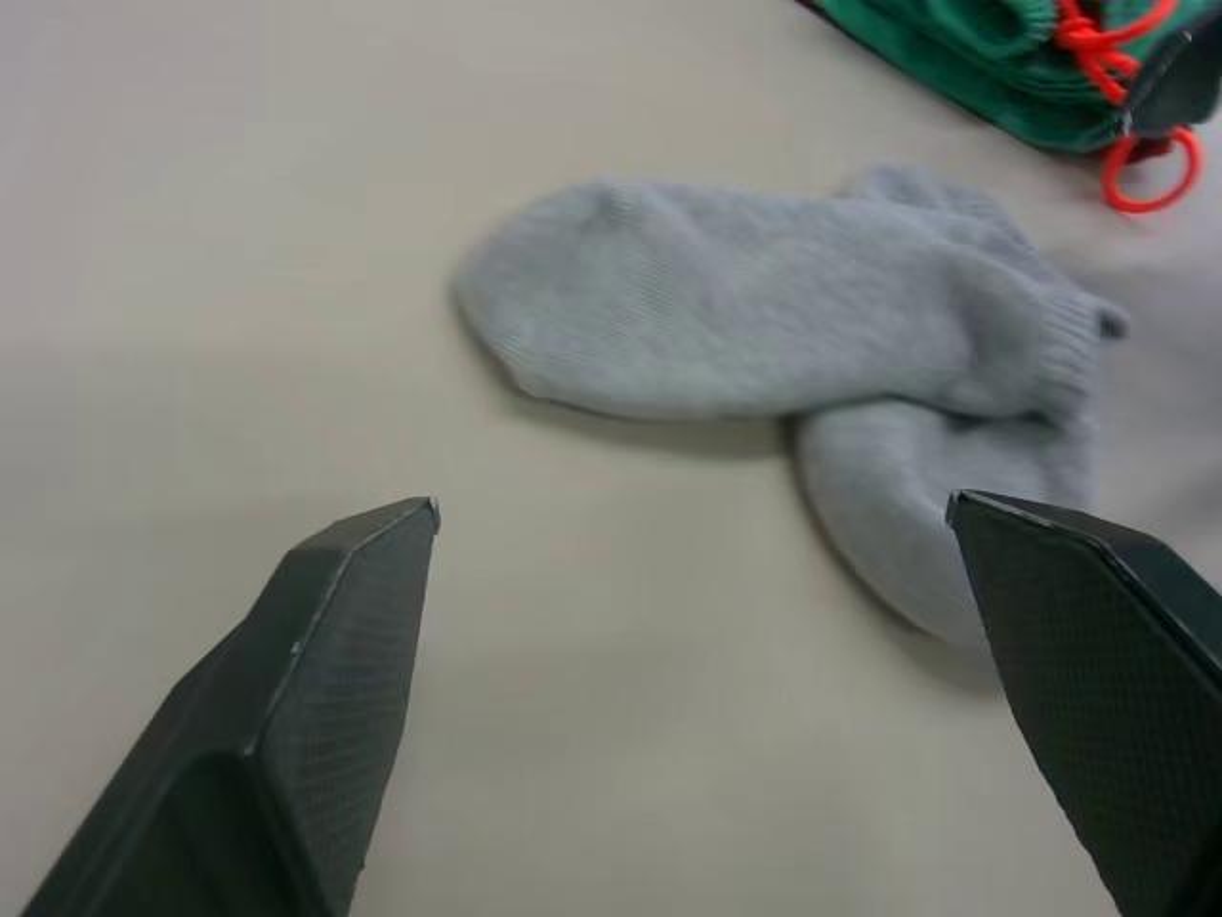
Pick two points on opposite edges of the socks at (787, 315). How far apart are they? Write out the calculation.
True size ≈ 14.3 cm
Opposite edges: (572, 187), (1089, 495)
Apparent size = sqrt((1089 - 572)^2 + (495 - 187)^2) = 602 px
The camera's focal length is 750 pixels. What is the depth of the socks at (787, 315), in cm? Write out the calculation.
Depth = focal length * true size / apparent size = 750 * 14.3 / 602 = 17.8 cm
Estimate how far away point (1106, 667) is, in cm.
6.9
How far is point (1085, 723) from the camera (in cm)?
7.1
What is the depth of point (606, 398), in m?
0.159
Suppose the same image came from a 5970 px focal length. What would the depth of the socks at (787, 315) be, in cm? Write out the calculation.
Depth = focal length * true size / apparent size = 5970 * 14.3 / 602 = 141.8 cm
